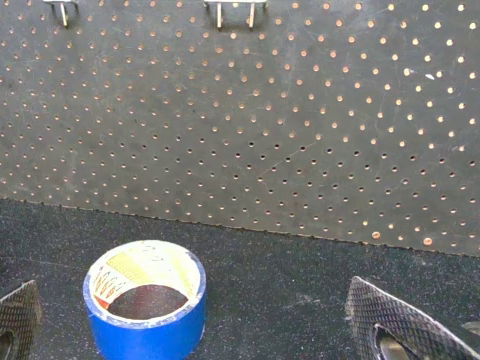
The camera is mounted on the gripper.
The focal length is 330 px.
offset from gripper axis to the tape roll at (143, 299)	left by 4.9 centimetres and down by 15.8 centimetres
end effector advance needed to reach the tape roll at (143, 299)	13.6 centimetres
